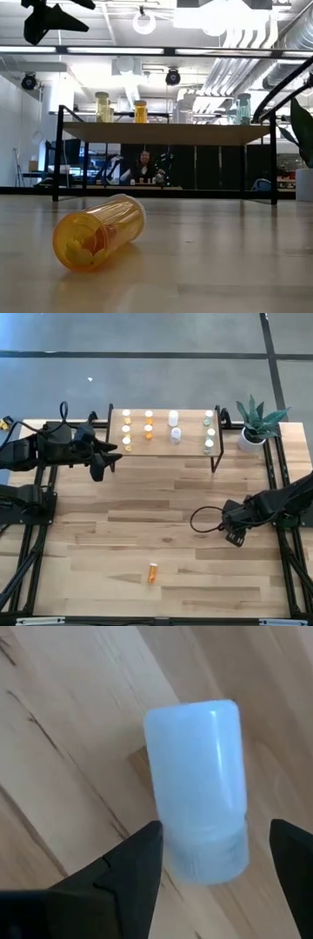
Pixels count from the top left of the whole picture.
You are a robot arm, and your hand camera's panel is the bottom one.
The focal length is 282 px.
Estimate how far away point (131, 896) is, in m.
0.068
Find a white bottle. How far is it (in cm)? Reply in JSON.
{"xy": [197, 787], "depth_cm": 9.4}
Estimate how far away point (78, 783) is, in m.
0.125
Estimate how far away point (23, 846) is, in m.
0.133
